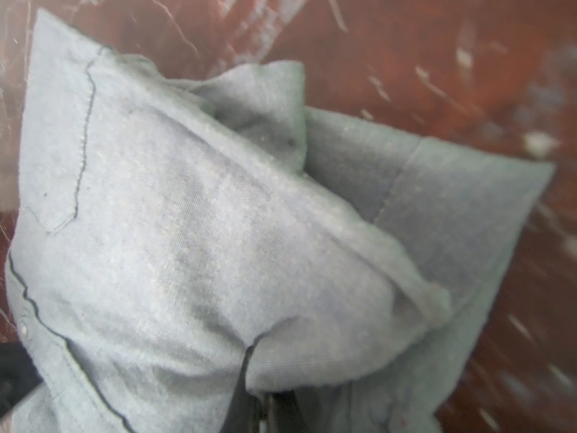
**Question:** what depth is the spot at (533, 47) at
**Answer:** Estimated at 7.1 cm.

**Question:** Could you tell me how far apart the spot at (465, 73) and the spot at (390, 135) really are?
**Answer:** Best guess: 2.4 cm.

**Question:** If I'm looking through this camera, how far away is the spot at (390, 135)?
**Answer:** It's about 8.1 cm away.

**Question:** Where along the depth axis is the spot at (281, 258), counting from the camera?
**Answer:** 8.0 cm from the camera.

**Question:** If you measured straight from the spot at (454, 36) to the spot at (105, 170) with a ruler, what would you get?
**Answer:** That's roughly 12.8 cm.

